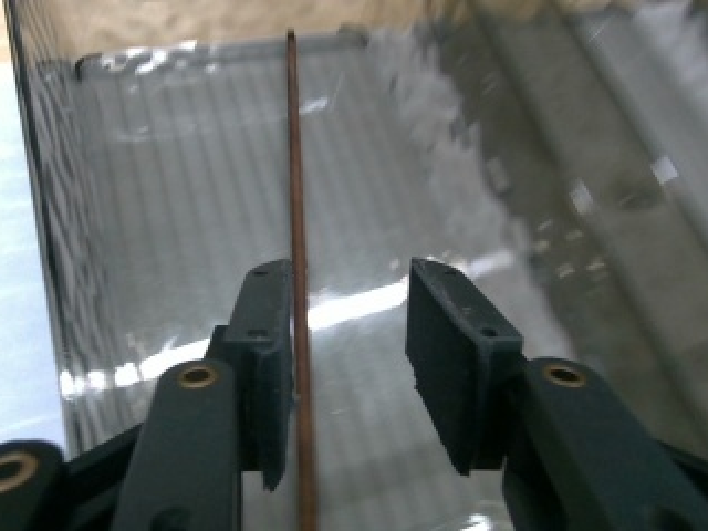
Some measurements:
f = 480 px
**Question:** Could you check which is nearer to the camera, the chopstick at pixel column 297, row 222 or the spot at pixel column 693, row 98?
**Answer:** chopstick at pixel column 297, row 222

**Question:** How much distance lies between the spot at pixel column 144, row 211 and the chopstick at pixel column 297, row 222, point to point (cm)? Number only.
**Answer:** 6.5

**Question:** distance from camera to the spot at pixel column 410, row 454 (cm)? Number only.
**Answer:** 18.6

